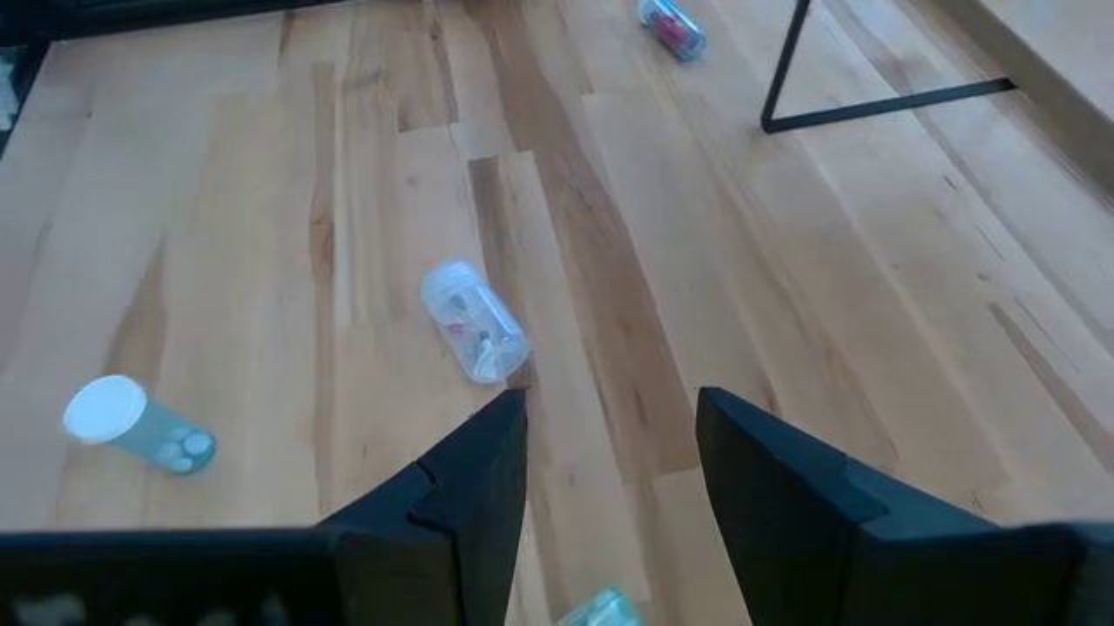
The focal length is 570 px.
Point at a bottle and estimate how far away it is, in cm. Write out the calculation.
Pixel: (477, 324)
Edge pixels: (439, 268), (509, 373)
Size in pixels = sqrt((509 - 439)**2 + (373 - 268)**2) = 126 px
True size ~ 6.6 cm
Depth = focal length * true size / size in pixels = 570 * 6.6 / 126 = 29.9 cm
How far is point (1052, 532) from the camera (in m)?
0.04
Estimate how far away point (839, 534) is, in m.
0.06
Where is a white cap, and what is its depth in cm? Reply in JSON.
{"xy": [107, 407], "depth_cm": 22.3}
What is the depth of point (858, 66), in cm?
42.0
